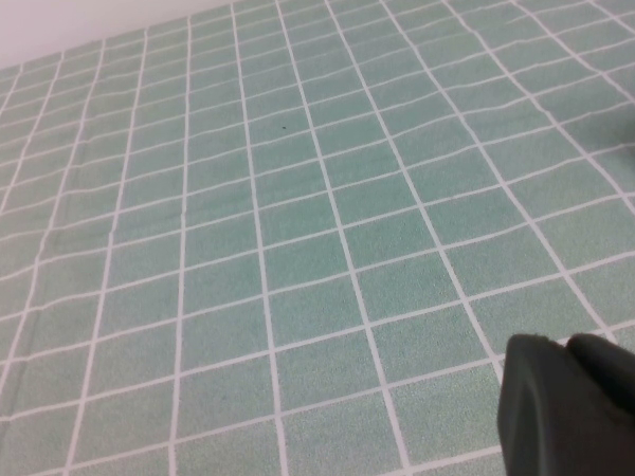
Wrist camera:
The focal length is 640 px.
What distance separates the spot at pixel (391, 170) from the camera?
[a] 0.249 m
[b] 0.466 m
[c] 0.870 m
[b]
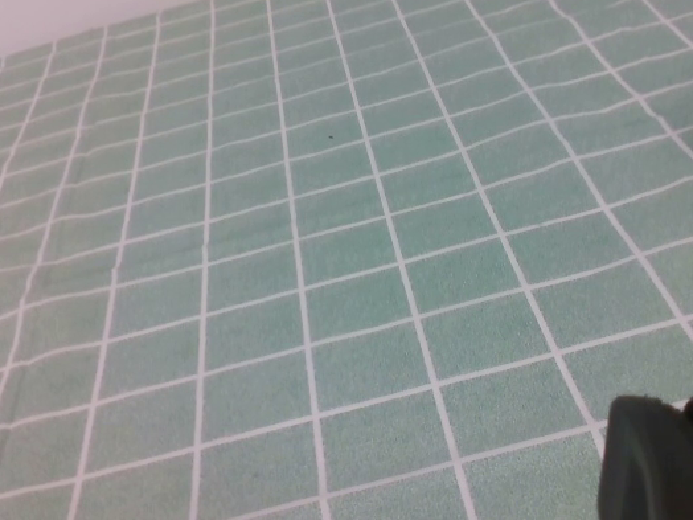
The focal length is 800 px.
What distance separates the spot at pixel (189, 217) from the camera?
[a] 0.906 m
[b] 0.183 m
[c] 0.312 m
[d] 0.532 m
[d]
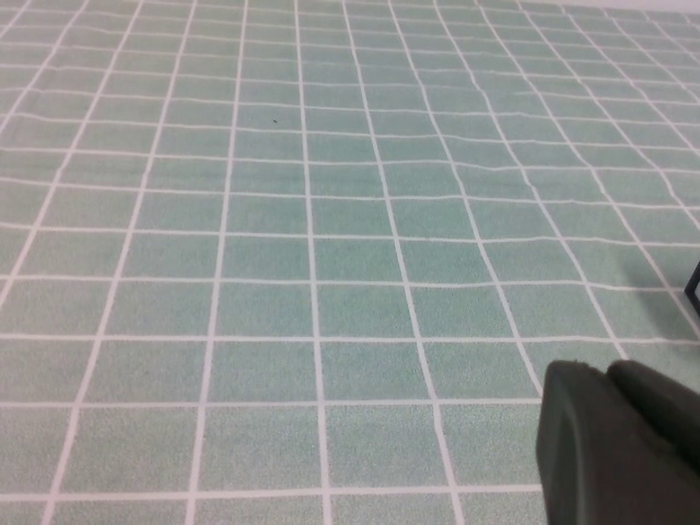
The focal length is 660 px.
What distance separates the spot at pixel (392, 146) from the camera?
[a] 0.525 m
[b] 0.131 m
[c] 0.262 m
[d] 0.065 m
[a]
